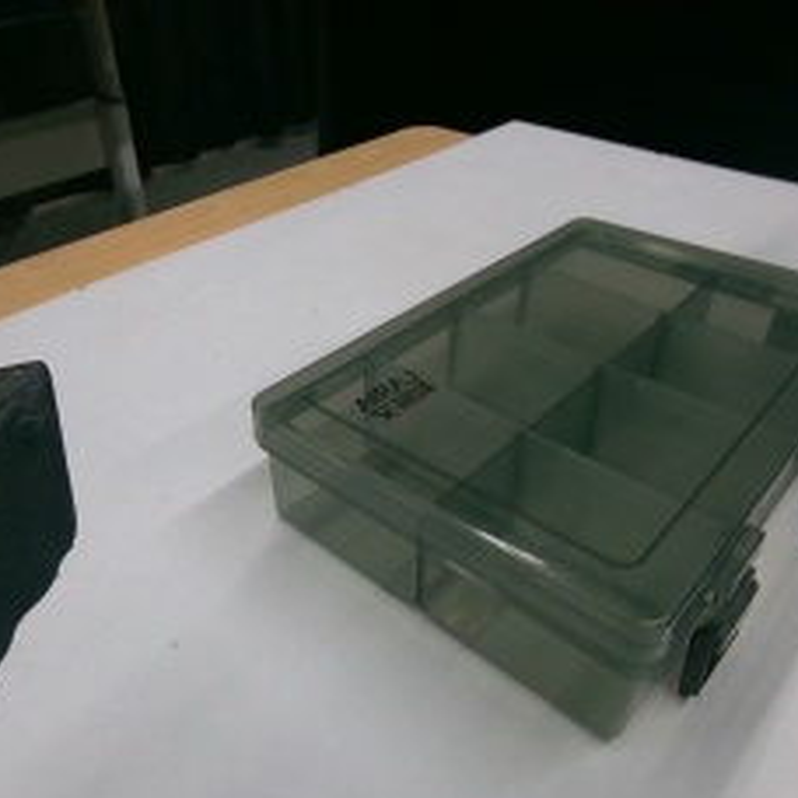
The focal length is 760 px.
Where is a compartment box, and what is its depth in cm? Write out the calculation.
Position in the image: (533, 449)
Edge pixels: (383, 328), (759, 524)
Size in the image = √((759 - 383)² + (524 - 328)²) = 424 px
Real size ≈ 13.4 cm
Distance = focal length · real size / size in the image = 760 · 13.4 / 424 = 24.0 cm
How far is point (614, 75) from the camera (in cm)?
95.0
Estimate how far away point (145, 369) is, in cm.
32.9
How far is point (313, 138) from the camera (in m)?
2.61
